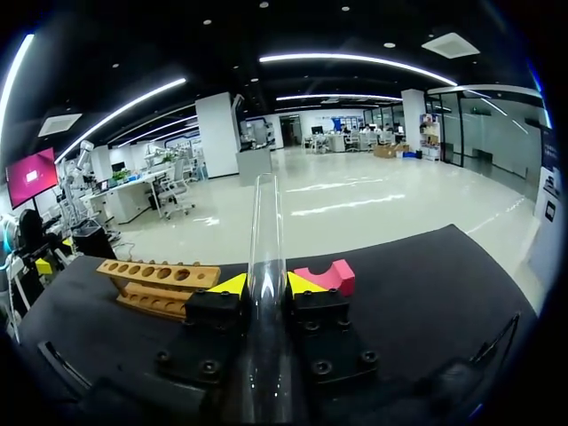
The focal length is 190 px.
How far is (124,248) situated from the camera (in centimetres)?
192.1

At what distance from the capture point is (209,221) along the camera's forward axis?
2.490 m

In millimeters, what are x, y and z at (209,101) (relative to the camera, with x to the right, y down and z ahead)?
(-1681, -2786, 4225)

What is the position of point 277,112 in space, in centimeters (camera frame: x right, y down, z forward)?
(15.4, -292.4, 531.1)

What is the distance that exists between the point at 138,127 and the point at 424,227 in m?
7.081

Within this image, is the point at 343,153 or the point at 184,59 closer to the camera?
the point at 184,59

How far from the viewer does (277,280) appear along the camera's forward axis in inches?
3.92

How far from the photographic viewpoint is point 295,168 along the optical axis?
176.96 inches

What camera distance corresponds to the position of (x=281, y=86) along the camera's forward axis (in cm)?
465.6

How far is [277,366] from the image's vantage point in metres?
0.065

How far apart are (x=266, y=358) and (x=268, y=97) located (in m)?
6.144

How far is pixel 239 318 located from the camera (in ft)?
0.227

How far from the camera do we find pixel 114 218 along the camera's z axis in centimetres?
305.8

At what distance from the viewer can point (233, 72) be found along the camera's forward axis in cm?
313.7

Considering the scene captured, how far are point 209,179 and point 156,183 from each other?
2036mm

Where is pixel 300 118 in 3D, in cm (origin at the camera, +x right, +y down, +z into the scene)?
(87.6, -275.3, 537.6)

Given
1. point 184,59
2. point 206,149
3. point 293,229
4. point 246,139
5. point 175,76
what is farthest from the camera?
point 246,139

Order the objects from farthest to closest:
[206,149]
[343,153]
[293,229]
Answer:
[343,153] > [206,149] > [293,229]

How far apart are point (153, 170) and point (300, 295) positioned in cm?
471.2

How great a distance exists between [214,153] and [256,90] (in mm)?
2088

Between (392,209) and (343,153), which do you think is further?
(343,153)

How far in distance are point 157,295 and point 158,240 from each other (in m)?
2.263

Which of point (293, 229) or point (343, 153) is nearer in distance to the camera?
point (293, 229)
